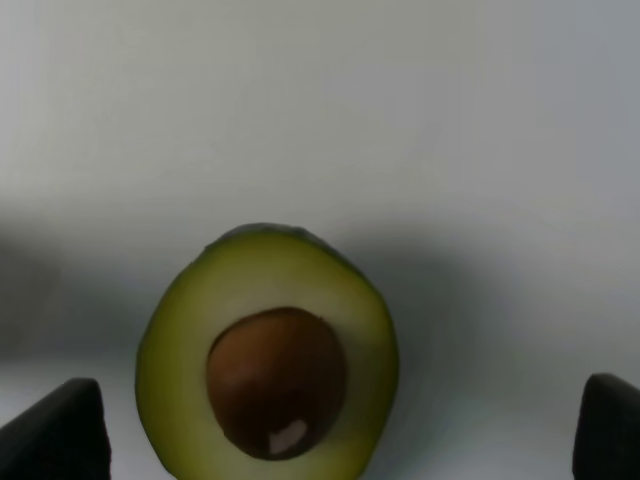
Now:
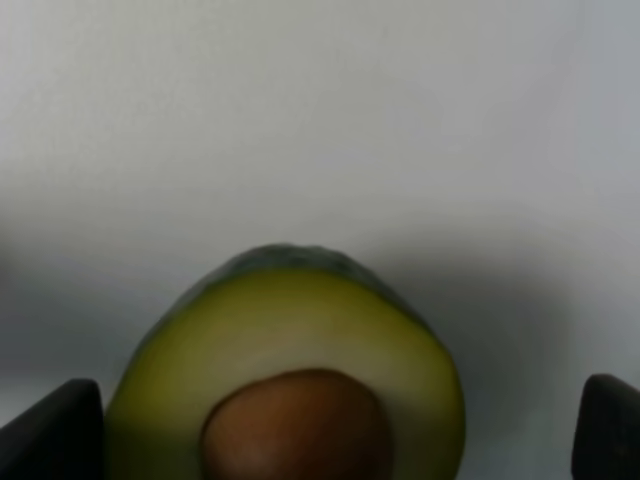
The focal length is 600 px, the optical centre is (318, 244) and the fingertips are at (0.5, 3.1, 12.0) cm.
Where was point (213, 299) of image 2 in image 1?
[210, 257]
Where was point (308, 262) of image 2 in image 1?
[275, 229]
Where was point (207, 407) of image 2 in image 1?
[210, 339]
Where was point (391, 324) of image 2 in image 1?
[336, 273]
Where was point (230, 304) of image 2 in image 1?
[223, 261]
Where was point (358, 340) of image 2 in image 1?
[313, 284]
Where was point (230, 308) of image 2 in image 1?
[223, 263]
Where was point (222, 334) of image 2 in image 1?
[218, 282]
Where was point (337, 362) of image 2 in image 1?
[299, 302]
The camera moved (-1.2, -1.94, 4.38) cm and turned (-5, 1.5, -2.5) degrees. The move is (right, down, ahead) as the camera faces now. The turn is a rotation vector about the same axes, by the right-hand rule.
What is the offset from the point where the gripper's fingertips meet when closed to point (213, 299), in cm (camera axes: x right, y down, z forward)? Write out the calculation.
In image 1: (210, 257)
Lens distortion: small
Without the rotation = (210, 257) rotated by (5, -1.5, 2.5) degrees = (194, 199)
Parallax in y = 199 - 299 = -100 px
Pixels from centre = 199 - 244 = -45 px
Depth = (focal length * move down - pixels from centre * move ahead) / parallax = (600 * (-1.94) - (-45) * 4.38) / (-100) = (-1164 - (-197.1)) / (-100) = -966.9 / (-100) = 9.7 cm
Right of the camera = (x - centre x) * depth / focal length = (213 - 318) * 9.7 / 600 = -1.7 cm
Down from the camera = (y - centre y) * depth / focal length = (299 - 244) * 9.7 / 600 = 0.9 cm
From the fingertips = (right, down, depth) - fingertips = (-1.7, 0.9, 9.7) - (0.5, 3.1, 12.0) = (-2.2, -2.2, -2.3) cm
If I closed now, would that point be between the fingertips? no
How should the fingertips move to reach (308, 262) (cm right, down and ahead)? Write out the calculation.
In image 1: (275, 229)
Lens distortion: small
Without the rotation = (275, 229) rotated by (5, -1.5, 2.5) degrees = (261, 174)
Parallax in y = 174 - 262 = -88 px
Pixels from centre = 174 - 244 = -70 px
Depth = (focal length * move down - pixels from centre * move ahead) / parallax = (600 * (-1.94) - (-70) * 4.38) / (-88) = (-1164 - (-306.6)) / (-88) = -857.4 / (-88) = 9.7 cm
Right of the camera = (x - centre x) * depth / focal length = (308 - 318) * 9.7 / 600 = -0.2 cm
Down from the camera = (y - centre y) * depth / focal length = (262 - 244) * 9.7 / 600 = 0.3 cm
From the fingertips = (right, down, depth) - fingertips = (-0.2, 0.3, 9.7) - (0.5, 3.1, 12.0) = (-0.7, -2.8, -2.3) cm
If I closed now, would that point be between the fingertips? no
